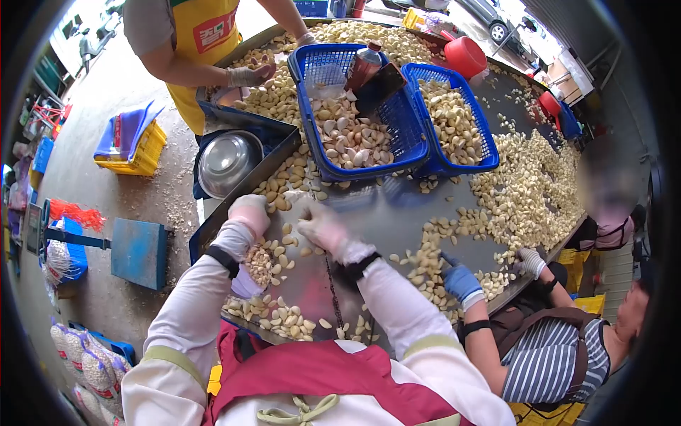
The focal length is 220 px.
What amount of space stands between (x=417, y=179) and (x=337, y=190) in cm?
22.7

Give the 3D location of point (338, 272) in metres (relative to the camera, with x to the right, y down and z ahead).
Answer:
(0.010, 0.121, 0.420)

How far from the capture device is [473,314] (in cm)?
37.1

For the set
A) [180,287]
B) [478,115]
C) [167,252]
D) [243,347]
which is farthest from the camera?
[167,252]

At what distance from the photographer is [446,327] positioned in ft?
0.910

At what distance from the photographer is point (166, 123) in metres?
1.297

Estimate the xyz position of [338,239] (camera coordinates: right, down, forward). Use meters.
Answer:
(0.009, 0.051, 0.380)

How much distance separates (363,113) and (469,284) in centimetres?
48.9

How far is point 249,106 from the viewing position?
0.558 meters

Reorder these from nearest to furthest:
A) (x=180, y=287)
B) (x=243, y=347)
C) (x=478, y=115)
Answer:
(x=180, y=287) < (x=243, y=347) < (x=478, y=115)

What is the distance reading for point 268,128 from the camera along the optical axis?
19.31 inches

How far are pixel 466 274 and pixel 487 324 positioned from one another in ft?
0.469

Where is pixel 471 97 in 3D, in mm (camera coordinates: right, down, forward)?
(403, -330, 476)

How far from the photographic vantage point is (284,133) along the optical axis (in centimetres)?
49.1

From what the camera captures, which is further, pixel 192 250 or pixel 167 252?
pixel 167 252

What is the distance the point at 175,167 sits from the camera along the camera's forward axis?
1.216 m

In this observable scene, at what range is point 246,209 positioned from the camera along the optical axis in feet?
1.318

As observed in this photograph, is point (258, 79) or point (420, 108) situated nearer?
point (420, 108)

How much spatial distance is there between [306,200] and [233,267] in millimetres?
244

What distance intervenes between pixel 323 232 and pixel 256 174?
0.231 meters

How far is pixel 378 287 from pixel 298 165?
0.341m

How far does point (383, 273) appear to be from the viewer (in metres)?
0.354

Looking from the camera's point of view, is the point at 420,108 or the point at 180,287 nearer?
the point at 180,287
